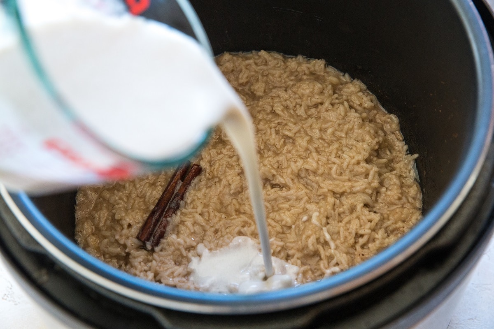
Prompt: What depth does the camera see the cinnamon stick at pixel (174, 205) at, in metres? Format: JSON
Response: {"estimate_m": 0.446}

